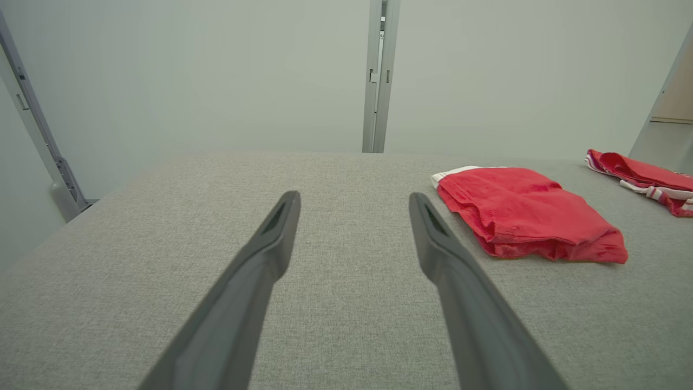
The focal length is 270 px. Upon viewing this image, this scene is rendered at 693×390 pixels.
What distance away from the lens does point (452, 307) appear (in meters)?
0.072

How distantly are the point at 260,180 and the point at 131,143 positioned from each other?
0.714 metres

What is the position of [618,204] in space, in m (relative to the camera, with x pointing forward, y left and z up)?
(0.386, -0.420, -0.029)

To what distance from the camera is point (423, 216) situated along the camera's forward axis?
3.74 inches

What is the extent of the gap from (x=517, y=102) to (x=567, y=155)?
0.987 feet

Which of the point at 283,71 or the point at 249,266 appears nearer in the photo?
the point at 249,266

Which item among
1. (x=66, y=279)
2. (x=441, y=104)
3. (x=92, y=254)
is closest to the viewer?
(x=66, y=279)

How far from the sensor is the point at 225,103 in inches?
31.34

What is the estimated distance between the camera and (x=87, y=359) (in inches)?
7.49

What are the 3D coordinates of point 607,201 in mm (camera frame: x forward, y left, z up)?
(393, -407, -24)

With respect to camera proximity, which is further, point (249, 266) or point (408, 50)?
point (408, 50)

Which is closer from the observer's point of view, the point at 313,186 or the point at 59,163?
the point at 313,186

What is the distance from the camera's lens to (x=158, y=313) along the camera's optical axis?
0.728 feet

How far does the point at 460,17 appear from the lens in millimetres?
717

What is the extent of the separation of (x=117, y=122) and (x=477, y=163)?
3.376ft

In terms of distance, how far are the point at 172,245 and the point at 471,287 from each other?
0.317 metres

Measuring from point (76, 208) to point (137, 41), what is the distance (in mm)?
495

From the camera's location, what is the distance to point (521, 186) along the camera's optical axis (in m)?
0.346

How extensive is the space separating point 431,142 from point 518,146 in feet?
1.033

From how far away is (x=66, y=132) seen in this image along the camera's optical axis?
80.8 centimetres

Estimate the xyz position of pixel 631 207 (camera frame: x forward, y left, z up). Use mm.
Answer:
(381, -436, -34)

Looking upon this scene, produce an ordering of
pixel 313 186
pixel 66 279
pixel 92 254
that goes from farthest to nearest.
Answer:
pixel 313 186
pixel 92 254
pixel 66 279

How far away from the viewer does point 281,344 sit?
0.207 meters
